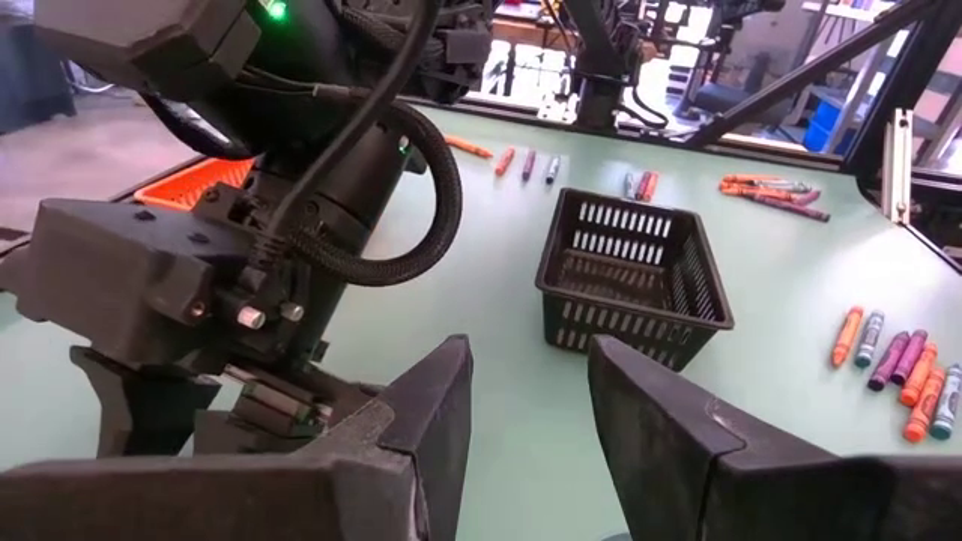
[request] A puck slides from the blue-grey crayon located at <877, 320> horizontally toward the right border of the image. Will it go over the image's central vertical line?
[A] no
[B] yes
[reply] [A]
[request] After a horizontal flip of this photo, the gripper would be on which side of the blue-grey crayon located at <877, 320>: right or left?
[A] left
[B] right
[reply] [B]
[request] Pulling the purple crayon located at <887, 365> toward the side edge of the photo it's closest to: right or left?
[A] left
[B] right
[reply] [B]
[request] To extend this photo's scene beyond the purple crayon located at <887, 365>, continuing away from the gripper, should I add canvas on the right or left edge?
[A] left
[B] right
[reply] [B]
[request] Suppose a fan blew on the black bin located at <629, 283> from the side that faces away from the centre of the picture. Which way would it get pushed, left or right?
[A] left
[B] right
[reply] [A]
